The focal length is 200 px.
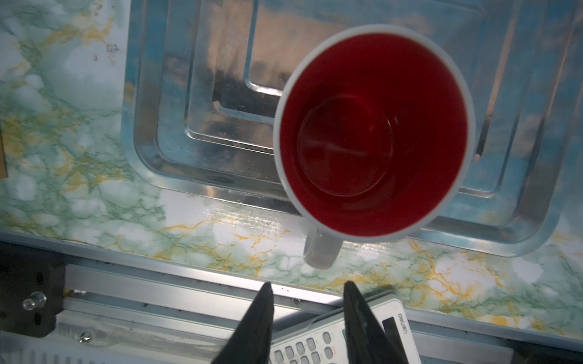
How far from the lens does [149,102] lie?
6.62 inches

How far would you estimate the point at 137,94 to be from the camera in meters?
0.17

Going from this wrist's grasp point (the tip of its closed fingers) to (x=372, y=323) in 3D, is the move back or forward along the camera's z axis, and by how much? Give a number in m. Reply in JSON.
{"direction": "back", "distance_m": 0.026}

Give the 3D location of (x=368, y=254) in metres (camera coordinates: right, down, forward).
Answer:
(0.059, 0.062, 0.179)

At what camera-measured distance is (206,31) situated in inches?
6.53

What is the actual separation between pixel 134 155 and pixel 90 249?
3.61 inches

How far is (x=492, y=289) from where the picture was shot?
0.18 meters

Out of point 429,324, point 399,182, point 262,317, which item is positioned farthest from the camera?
point 429,324

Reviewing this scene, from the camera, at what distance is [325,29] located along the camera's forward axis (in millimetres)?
164

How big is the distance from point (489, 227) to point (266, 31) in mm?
242

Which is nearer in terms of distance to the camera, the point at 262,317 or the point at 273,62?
the point at 262,317

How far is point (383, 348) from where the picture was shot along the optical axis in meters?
0.06

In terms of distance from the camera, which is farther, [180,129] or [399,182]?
[180,129]

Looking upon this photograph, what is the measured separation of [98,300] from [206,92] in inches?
7.81

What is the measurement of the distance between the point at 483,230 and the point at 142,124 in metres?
0.30

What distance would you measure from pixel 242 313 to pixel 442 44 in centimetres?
27.3

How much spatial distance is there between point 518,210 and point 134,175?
33.2 centimetres

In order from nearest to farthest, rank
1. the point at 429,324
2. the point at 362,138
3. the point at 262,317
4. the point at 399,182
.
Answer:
the point at 262,317, the point at 399,182, the point at 362,138, the point at 429,324

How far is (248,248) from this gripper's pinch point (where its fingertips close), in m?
0.10

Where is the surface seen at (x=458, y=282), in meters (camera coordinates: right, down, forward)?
(0.138, 0.087, 0.181)

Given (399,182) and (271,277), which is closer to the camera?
(399,182)

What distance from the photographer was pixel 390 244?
17.8cm

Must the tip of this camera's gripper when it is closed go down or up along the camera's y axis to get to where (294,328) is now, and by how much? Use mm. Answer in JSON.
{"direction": "down", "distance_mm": 70}

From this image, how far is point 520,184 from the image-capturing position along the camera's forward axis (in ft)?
0.56

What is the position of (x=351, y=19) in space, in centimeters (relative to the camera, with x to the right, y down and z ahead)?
(3.9, -11.8, 16.3)

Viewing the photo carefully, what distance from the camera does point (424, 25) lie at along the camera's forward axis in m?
0.16

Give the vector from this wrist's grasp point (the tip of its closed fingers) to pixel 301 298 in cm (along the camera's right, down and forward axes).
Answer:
(-0.2, 5.1, 8.8)
